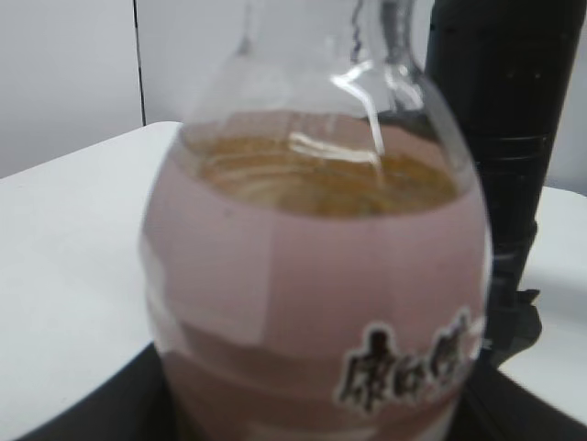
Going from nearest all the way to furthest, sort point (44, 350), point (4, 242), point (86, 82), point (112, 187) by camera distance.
point (44, 350)
point (4, 242)
point (112, 187)
point (86, 82)

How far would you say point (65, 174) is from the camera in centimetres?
44.5

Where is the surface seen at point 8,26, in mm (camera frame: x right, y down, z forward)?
(-284, -179, 447)

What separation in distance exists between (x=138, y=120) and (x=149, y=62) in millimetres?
81

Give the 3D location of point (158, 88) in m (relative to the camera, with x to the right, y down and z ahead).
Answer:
(-0.184, -0.159, 0.603)

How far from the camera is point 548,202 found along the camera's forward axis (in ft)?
1.372

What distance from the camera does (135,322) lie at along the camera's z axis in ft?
0.882

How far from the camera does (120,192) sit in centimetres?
41.6

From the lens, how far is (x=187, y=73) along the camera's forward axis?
0.570 m

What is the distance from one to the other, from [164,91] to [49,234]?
0.307 m

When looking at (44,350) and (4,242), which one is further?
(4,242)

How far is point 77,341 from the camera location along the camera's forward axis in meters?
0.253

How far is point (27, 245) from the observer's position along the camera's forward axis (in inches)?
13.09

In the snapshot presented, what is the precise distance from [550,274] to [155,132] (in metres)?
0.454

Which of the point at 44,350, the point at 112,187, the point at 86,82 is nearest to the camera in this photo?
the point at 44,350

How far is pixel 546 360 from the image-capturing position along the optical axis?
0.813 feet

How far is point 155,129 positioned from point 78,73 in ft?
0.344

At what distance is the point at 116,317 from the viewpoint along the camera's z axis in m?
0.272

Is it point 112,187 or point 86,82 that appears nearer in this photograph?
point 112,187

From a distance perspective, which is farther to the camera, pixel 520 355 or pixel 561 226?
pixel 561 226

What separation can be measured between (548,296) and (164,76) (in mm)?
502

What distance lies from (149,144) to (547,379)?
451mm

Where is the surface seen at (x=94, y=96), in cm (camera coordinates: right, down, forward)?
(-24.9, -13.6, 55.7)
